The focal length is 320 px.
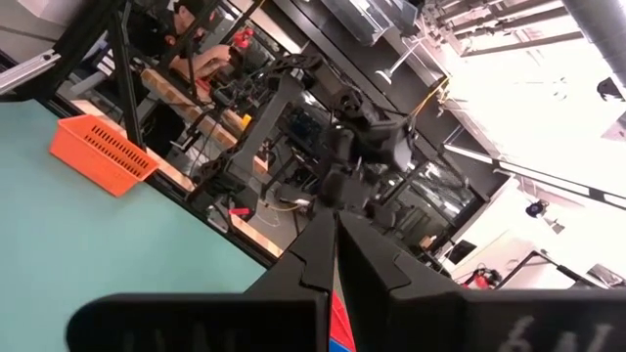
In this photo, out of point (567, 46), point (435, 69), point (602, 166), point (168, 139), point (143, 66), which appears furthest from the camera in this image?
point (435, 69)

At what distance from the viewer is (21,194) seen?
38.9cm

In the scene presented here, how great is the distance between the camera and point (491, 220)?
11.561 ft

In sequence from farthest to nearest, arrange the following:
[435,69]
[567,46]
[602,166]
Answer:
[435,69] → [602,166] → [567,46]

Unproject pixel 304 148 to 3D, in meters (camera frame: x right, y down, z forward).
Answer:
(-0.064, -0.273, 3.591)

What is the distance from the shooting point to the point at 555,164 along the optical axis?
312.2cm

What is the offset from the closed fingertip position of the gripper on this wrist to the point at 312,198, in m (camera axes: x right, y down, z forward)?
(-0.008, 0.020, 0.363)

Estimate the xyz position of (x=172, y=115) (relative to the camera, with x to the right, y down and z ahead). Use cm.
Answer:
(-69.5, -28.6, 162.0)

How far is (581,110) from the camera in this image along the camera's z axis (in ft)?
8.148

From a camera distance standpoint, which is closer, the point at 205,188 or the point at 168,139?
the point at 205,188

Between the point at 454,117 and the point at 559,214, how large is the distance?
1.443 m

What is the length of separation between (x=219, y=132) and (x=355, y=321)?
1462 millimetres

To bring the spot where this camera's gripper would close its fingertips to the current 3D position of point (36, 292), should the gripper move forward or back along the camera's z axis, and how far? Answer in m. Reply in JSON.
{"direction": "forward", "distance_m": 0.201}

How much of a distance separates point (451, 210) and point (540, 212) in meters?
0.859

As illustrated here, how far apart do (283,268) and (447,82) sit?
365.6 cm

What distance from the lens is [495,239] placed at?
3.361 m

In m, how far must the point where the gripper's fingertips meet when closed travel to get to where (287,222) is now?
3.395

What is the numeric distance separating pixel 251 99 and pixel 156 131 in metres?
0.519

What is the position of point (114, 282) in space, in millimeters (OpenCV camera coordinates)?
(-238, 133, 389)

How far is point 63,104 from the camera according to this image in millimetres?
602

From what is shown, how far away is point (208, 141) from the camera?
57.41 inches

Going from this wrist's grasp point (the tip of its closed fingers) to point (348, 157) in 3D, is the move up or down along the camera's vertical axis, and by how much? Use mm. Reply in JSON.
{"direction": "up", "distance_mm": 41}

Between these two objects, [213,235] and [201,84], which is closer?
[213,235]

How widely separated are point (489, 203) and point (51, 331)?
4.044 meters

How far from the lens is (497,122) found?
3409mm

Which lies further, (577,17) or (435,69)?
(435,69)

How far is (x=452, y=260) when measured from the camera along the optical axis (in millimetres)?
3393
